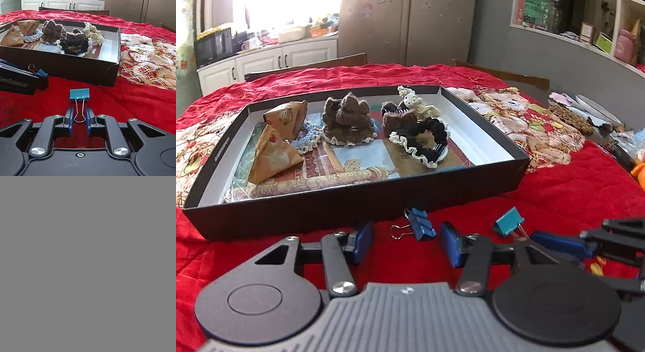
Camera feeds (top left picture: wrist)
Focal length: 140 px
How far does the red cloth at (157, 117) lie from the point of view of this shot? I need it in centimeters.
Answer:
Approximately 17.1 cm.
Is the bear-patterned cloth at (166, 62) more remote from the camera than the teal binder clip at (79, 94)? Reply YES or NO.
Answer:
YES.
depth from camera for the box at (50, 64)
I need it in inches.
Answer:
Approximately 8.4 in.
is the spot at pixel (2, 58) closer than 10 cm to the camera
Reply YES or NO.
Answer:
NO.
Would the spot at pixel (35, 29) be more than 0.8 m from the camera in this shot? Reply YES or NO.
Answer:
NO.
